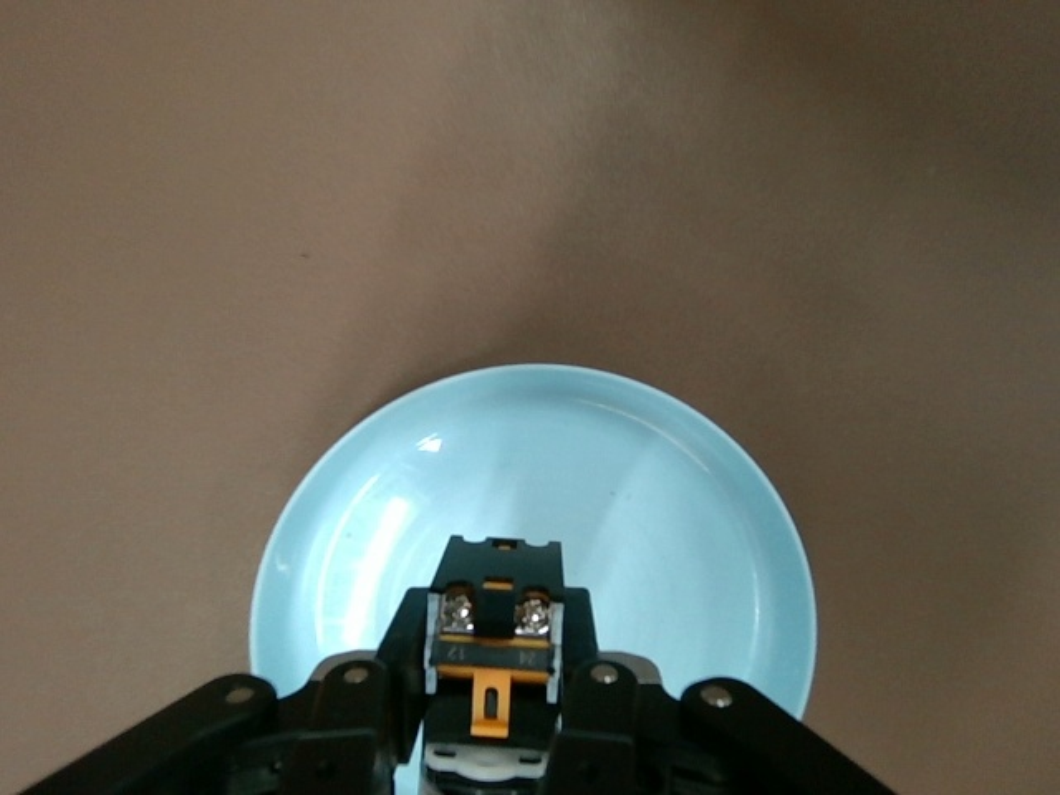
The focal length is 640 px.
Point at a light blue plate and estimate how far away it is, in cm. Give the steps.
Pixel: (587, 459)
Endpoints: (277, 524), (799, 544)
Size in pixels = √((799 − 277)² + (544 − 524)²) = 522 px
Real size ≈ 16.9 cm
Depth = focal length × real size / size in pixels = 640 × 16.9 / 522 = 20.7 cm
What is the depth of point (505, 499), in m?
0.215
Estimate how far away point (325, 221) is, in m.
0.210
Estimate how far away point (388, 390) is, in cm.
21.6
